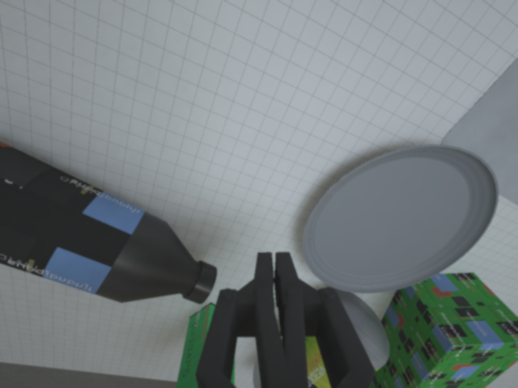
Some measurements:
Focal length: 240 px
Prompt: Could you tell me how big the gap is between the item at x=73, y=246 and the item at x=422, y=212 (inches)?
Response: 2.8 in

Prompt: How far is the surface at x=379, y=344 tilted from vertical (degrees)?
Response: 0 deg

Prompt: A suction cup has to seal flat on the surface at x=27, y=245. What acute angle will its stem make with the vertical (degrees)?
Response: 20 deg

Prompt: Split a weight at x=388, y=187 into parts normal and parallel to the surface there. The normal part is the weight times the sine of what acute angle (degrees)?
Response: 90 deg

